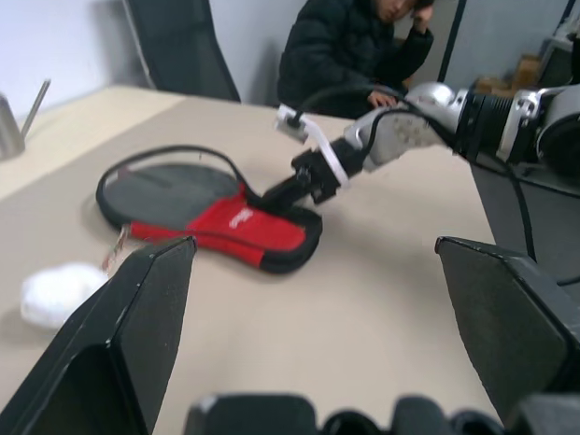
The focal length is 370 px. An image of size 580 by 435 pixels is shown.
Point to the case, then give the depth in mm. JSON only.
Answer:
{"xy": [213, 210], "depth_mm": 416}

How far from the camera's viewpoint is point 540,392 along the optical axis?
0.208 feet

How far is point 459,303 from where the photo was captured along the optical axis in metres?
0.093

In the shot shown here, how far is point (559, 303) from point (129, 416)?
0.254 ft

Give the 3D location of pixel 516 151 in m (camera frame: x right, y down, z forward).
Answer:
(0.196, -0.057, 0.321)

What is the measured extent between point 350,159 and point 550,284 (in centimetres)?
34.3

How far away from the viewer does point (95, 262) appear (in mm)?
366

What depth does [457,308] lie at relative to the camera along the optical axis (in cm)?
9.5

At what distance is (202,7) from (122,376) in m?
1.210

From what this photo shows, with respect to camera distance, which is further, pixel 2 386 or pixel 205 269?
pixel 205 269

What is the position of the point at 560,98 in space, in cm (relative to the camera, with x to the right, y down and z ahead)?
(21.6, -9.5, 29.4)

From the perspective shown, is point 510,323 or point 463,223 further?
point 463,223

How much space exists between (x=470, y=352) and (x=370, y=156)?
337 mm

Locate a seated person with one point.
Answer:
(353, 49)

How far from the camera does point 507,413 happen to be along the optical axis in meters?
0.071

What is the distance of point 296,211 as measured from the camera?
42.4 cm

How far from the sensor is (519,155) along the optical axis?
0.321 meters

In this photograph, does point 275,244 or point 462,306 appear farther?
point 275,244

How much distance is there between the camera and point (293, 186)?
1.350 feet
